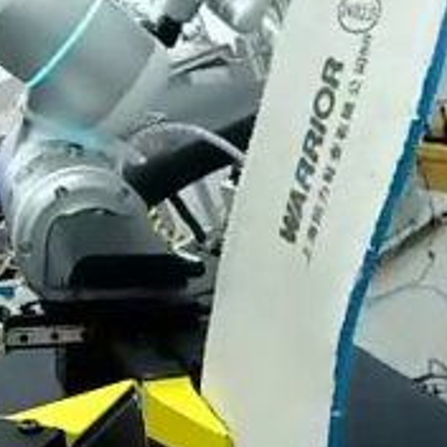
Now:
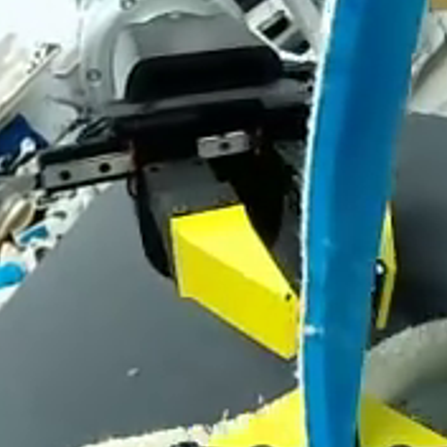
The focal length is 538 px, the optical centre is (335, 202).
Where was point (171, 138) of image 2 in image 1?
moved
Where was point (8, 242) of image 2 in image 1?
out of view
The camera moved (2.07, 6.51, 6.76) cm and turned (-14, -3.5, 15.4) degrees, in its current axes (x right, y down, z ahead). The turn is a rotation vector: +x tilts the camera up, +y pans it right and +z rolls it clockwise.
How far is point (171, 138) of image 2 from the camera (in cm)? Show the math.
In image 1: it moved, so can't triangulate
Estimated depth ≈ 17.9 cm
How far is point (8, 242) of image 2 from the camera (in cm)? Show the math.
In image 1: out of view, so can't triangulate
Estimated depth ≈ 124.2 cm
